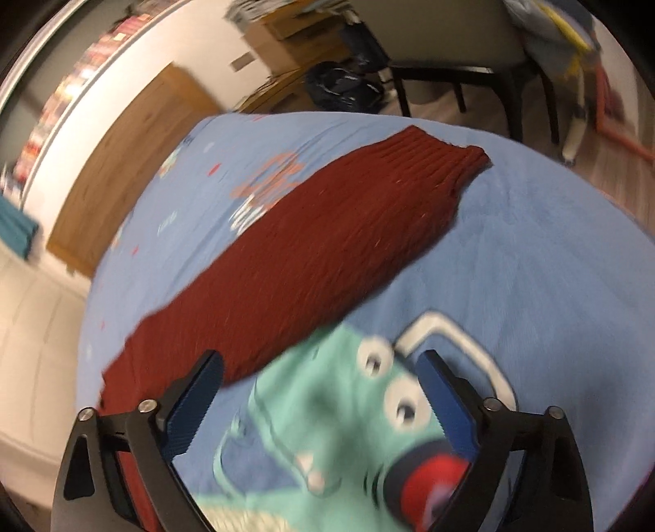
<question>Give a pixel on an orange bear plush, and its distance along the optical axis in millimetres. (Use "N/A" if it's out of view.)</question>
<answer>N/A</answer>
<question>what depth is the spot at pixel x=501, y=379 at
Give it in millimetres.</question>
<answer>95 mm</answer>
<question>Where in the image do you see a black bag, and how far from the camera (in millimetres)? (Use "N/A" if it's out of view.)</question>
<answer>x=344, y=86, 1131 mm</answer>
